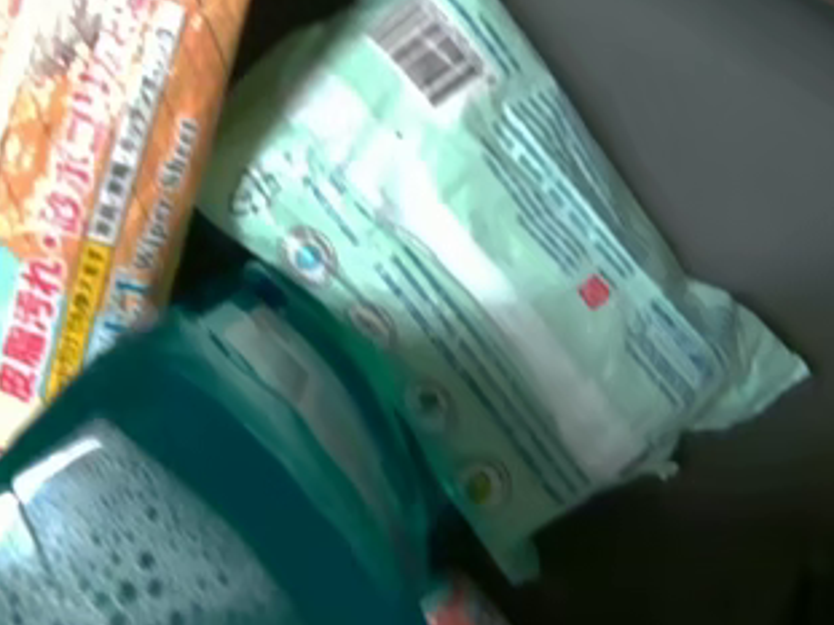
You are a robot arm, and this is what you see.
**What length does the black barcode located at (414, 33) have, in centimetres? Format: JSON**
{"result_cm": 2.2}

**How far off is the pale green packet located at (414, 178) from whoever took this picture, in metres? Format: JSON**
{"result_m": 0.173}

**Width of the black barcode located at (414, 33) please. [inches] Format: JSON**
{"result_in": 0.6}

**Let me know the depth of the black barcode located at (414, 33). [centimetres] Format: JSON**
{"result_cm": 17.4}

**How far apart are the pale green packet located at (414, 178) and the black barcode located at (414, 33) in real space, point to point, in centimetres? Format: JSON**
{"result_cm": 2.9}

